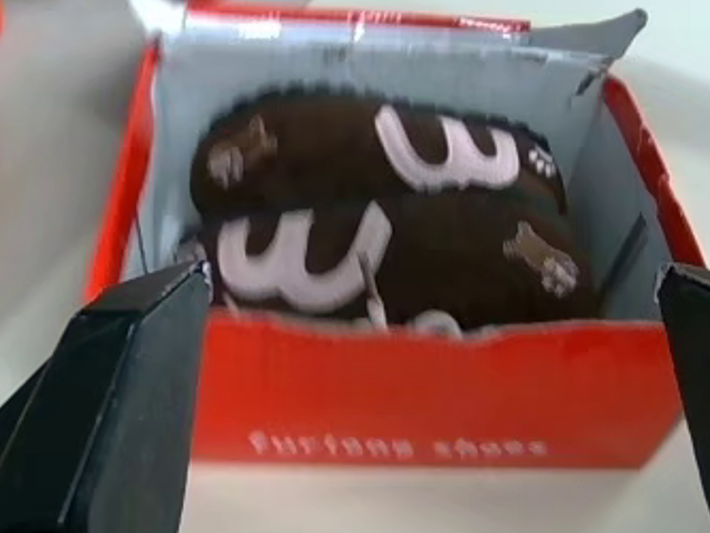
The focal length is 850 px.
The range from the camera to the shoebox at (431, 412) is 27.3 centimeters.
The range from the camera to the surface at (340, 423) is 27.8 centimeters.
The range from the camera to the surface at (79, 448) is 6.4 centimeters.
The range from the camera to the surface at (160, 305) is 8.3 centimeters.
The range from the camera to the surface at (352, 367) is 25.2 centimeters.
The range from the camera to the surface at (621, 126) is 33.3 centimeters.
